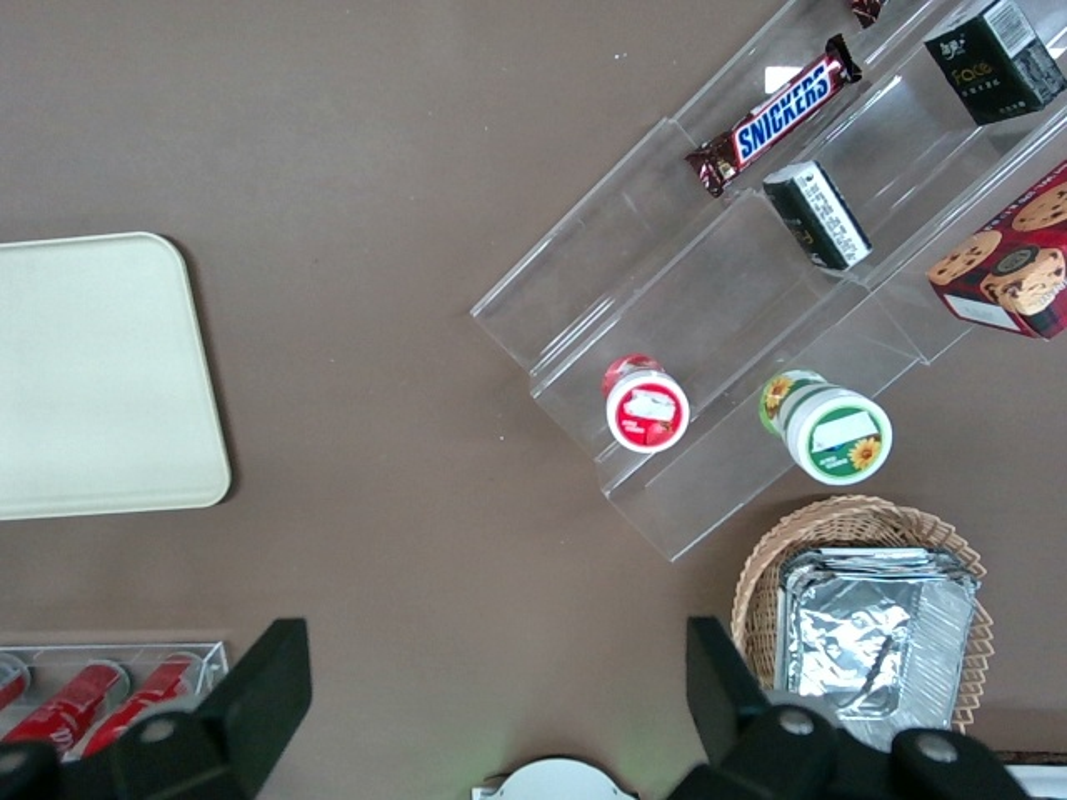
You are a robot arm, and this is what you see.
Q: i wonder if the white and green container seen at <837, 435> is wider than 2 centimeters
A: Yes.
